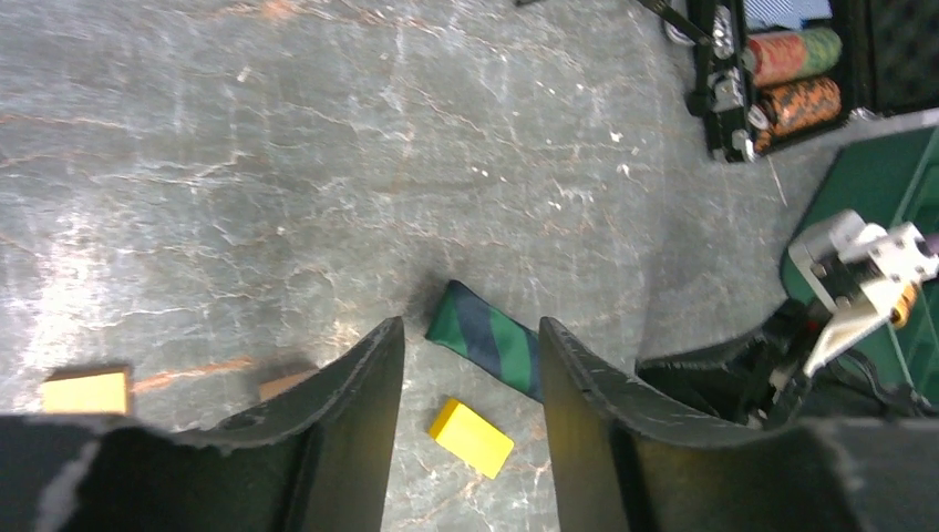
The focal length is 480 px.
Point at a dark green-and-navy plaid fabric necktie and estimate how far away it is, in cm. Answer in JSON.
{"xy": [471, 327], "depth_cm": 25.8}
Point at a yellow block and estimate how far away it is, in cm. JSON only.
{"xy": [464, 432], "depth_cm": 27.5}
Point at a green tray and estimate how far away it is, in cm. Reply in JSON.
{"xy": [881, 182], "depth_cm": 46.1}
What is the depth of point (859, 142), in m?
0.523
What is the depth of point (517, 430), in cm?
31.1
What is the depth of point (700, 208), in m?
0.404
